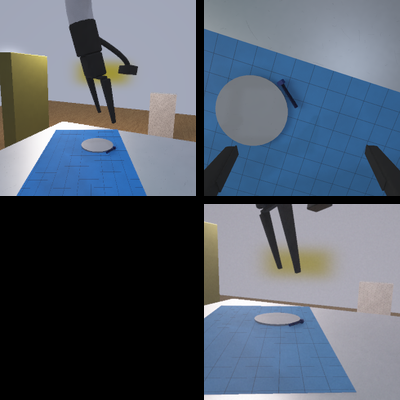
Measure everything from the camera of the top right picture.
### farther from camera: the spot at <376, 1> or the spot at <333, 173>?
the spot at <333, 173>

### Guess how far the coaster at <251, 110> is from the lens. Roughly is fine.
approx. 233 millimeters

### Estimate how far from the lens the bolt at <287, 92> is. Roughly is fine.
approx. 226 millimeters

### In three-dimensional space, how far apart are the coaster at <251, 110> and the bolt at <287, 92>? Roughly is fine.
approx. 57 millimeters

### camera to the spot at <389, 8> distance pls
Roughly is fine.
approx. 214 millimeters

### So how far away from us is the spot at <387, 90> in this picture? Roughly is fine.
approx. 230 millimeters

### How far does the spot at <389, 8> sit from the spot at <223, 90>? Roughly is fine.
approx. 251 millimeters

